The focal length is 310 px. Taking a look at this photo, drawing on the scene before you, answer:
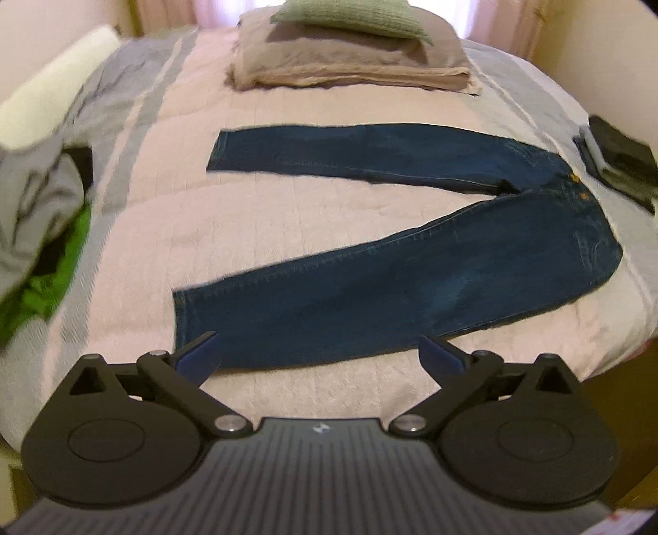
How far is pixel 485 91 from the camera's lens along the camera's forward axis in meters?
0.786

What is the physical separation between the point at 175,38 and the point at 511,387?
5.567ft

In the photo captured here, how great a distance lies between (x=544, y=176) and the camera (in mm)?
538

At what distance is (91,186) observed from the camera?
0.534m

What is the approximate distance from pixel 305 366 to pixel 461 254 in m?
0.286

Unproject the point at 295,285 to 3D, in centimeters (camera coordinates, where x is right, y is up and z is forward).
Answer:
(-4.2, -1.8, 41.5)

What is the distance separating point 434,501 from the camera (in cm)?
4.0

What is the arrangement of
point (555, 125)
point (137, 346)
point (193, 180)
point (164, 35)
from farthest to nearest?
point (164, 35) → point (555, 125) → point (193, 180) → point (137, 346)

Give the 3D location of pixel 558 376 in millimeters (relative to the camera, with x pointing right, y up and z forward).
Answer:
(74, -33, 73)

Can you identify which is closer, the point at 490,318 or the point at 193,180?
the point at 490,318

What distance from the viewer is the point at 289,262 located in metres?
0.435

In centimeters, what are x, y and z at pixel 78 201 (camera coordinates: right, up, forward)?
(-51.9, 14.9, 46.8)

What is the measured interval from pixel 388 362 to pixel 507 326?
0.657 feet

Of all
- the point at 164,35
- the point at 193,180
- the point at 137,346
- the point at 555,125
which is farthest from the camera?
the point at 164,35

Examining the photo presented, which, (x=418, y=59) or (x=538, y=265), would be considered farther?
(x=418, y=59)

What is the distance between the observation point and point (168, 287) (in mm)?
420

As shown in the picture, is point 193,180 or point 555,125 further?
point 555,125

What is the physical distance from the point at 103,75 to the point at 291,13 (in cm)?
77.6

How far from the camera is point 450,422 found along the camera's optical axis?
61 mm

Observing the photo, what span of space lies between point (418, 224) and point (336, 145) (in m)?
0.243

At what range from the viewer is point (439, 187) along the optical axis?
547 millimetres

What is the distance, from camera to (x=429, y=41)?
64.9cm

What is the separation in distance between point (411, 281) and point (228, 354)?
0.265 meters
